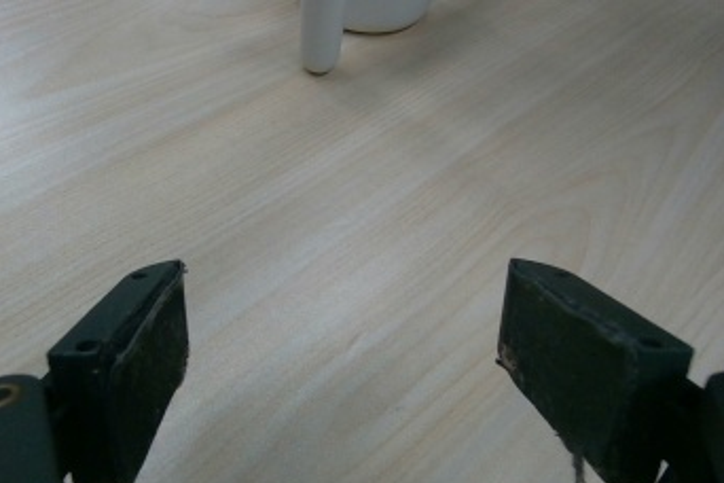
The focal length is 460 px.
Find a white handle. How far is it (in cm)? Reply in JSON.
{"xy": [316, 51], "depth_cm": 19.8}
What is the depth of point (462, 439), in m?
0.125
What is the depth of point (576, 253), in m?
0.163
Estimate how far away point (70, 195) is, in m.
0.161
